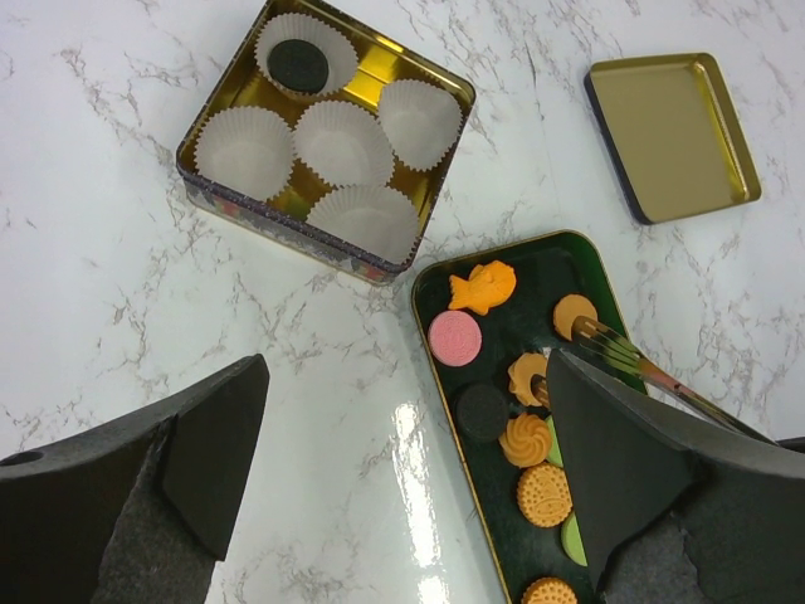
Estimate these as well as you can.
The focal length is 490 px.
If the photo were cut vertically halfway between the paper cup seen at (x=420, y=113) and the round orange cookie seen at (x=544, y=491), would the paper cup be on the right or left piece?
left
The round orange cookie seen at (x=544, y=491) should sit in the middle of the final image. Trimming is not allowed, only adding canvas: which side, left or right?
right
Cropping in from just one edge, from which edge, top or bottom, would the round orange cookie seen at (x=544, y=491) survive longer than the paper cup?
top
